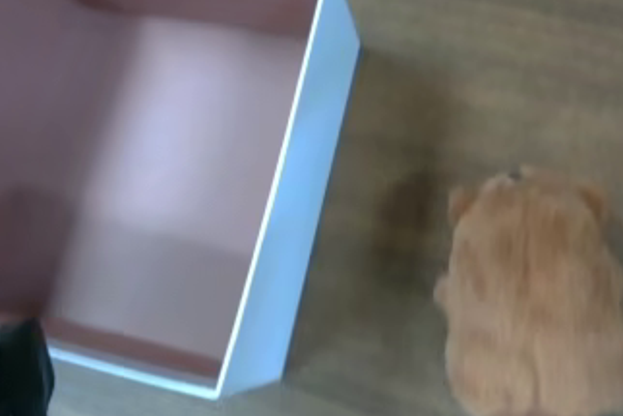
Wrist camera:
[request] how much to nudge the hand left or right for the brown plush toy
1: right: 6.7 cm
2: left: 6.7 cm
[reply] 1
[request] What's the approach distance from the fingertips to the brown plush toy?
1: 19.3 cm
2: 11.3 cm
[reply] 2
